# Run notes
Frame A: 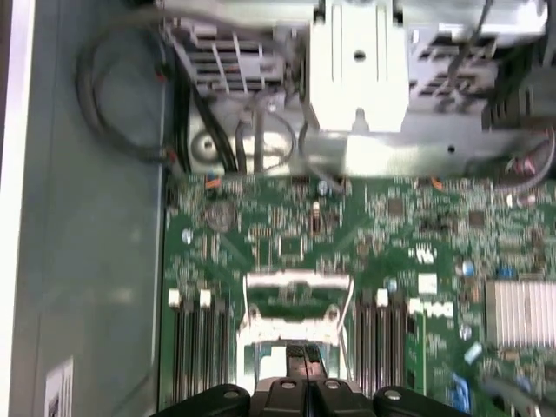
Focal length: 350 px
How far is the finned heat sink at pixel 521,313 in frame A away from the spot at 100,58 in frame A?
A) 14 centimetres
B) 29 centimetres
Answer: B
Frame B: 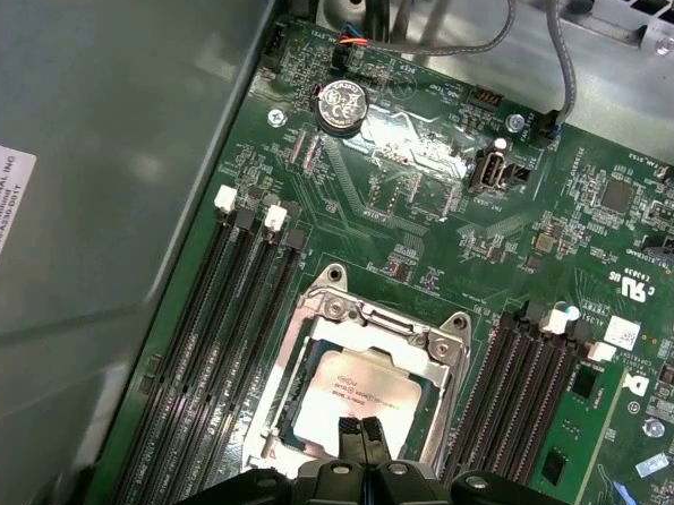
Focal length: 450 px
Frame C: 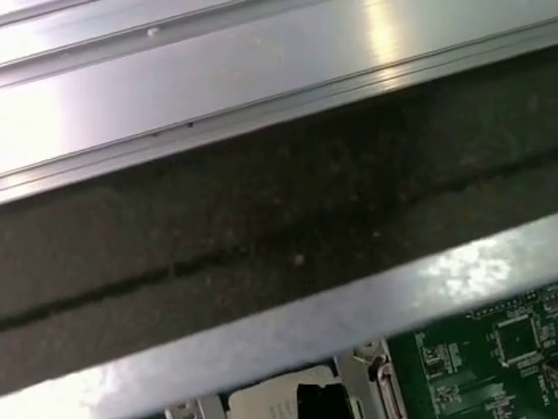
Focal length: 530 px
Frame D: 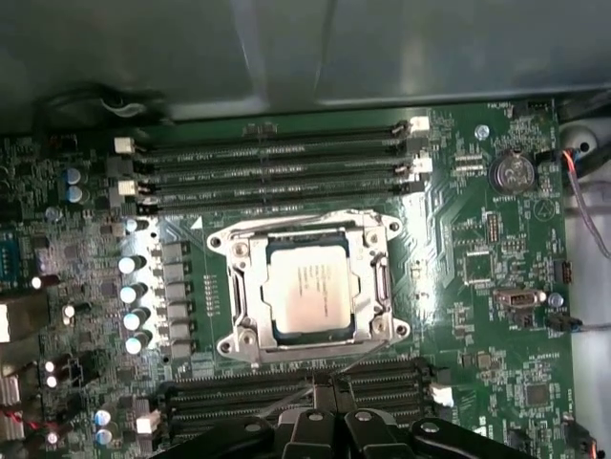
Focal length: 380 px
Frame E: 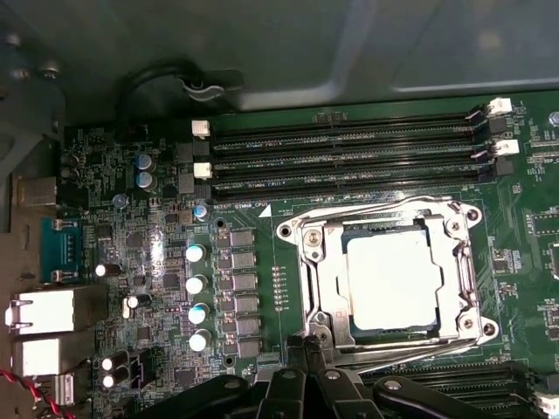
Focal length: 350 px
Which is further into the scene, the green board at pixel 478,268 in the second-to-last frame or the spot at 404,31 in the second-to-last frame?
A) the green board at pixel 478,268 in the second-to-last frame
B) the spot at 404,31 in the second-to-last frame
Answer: A
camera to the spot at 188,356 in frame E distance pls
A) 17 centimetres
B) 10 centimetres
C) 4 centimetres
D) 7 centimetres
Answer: A
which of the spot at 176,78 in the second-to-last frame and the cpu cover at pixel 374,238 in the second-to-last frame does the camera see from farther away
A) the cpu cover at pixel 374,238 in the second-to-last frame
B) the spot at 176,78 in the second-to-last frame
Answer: A
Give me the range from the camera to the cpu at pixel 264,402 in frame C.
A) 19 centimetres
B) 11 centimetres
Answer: A
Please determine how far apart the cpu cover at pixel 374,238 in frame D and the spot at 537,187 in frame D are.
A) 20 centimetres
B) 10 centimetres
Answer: B
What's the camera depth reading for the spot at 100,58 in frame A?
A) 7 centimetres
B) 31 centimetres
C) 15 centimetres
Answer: C
